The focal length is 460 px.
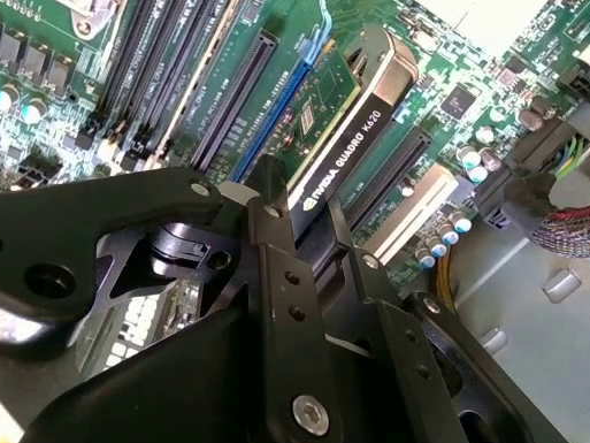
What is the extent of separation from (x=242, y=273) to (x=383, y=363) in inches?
1.35

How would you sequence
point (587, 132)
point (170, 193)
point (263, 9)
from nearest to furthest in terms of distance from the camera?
point (170, 193) < point (263, 9) < point (587, 132)

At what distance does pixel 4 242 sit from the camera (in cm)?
6.6

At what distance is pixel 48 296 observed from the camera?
0.07 meters

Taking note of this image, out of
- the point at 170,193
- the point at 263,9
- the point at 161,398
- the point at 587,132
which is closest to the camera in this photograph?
the point at 161,398

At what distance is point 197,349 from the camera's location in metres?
0.07

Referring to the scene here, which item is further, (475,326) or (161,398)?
(475,326)

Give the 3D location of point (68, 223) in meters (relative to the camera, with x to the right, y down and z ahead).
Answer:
(-0.039, 0.000, 0.076)

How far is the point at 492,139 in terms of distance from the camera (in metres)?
0.21

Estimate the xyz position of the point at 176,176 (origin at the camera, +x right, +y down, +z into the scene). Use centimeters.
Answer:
(-2.8, -1.1, 10.8)

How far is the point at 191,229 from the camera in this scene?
0.10 meters

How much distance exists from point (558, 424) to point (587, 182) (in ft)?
0.32

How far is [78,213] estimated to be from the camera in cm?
8.0

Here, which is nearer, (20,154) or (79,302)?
(79,302)

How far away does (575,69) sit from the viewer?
0.20 metres

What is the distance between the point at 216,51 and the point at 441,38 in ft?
0.31

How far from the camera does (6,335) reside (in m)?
0.06

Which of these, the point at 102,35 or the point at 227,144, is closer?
the point at 102,35

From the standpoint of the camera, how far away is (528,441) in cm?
8.6

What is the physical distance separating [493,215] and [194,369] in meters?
0.18

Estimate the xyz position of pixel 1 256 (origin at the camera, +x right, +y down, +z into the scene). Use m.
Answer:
(-0.043, 0.005, 0.064)

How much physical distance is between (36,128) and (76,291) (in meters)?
0.17

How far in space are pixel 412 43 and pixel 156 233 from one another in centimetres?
14.2
